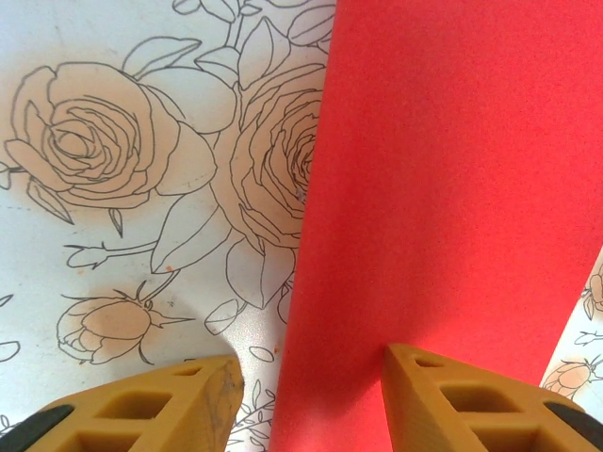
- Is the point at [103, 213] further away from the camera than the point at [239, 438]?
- Nope.
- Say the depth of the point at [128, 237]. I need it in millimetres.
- 74 mm.
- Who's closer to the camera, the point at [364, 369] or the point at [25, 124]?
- The point at [25, 124].
